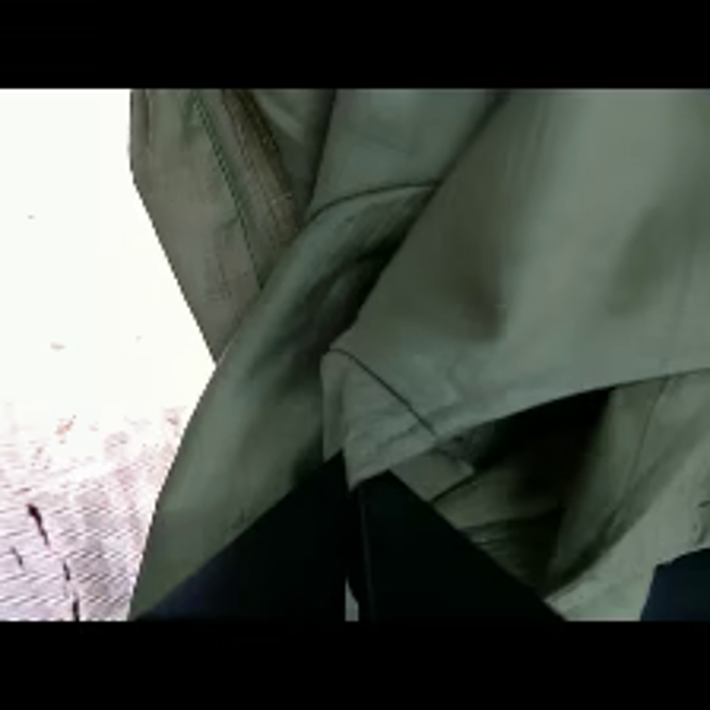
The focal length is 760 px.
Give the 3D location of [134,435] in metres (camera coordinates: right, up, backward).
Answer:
(-0.060, -0.021, -0.231)

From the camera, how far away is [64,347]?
22.1cm

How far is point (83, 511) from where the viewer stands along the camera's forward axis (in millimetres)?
234

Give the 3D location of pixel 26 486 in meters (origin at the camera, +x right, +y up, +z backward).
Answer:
(-0.092, -0.036, -0.229)

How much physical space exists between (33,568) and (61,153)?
12.6 cm

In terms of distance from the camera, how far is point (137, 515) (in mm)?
238

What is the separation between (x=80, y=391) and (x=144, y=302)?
3.3 centimetres

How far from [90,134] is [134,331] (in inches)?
2.19

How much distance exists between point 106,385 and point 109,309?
23mm

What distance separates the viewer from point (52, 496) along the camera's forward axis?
23.2 centimetres

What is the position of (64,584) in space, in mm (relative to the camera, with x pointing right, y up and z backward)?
(-84, -69, -239)

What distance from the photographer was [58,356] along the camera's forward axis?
0.726ft

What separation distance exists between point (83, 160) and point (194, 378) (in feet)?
0.23

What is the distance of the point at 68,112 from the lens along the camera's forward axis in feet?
0.67

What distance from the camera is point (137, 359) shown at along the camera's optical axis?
0.23 m

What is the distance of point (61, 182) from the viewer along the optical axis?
209 millimetres

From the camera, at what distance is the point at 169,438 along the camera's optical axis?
233mm

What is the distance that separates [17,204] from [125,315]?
41 mm
